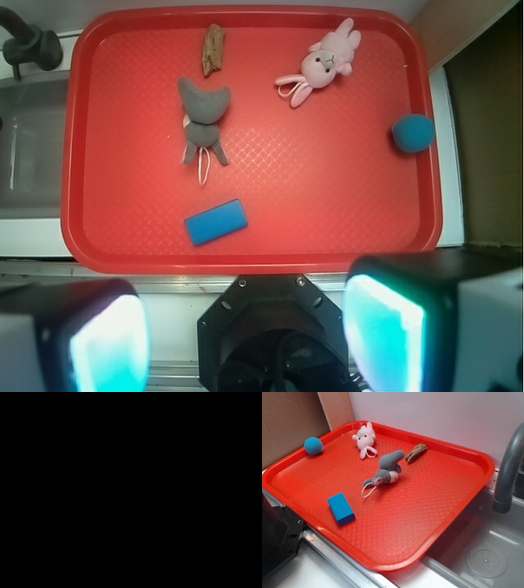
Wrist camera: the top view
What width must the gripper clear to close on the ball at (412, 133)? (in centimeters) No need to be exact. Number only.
4

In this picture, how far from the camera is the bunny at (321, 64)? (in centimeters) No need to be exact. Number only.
29

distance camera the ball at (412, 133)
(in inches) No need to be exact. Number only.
11

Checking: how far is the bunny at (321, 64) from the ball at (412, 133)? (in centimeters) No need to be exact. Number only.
13

